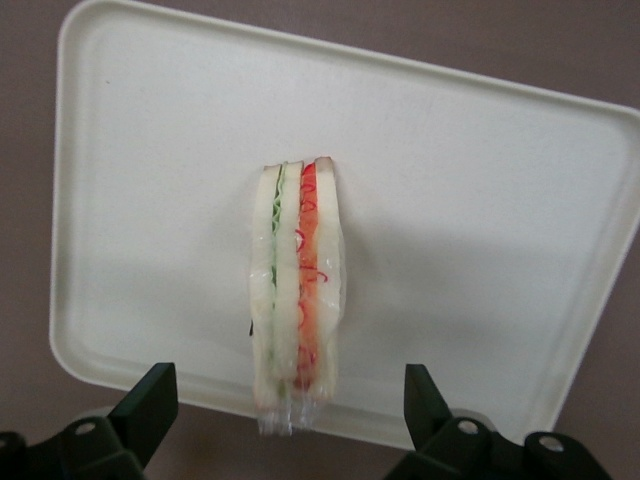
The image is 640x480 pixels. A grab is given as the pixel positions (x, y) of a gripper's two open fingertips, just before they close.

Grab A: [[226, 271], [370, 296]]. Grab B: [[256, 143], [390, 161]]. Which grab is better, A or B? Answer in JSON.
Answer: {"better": "A", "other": "misses"}

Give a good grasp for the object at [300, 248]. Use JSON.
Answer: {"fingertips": [[238, 293], [363, 291]]}

